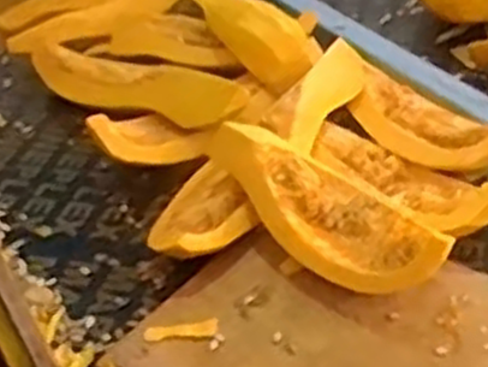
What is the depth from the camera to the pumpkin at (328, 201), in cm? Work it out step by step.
Edge pixels: (211, 144), (436, 272)
Real size across the view ≈ 24.9 cm
Size in the image = √((436 − 211)² + (272 − 144)²) = 259 px
Focal length ≈ 930 px
Depth = focal length × real size ÷ size in the image = 930 × 24.9 ÷ 259 = 89.4 cm
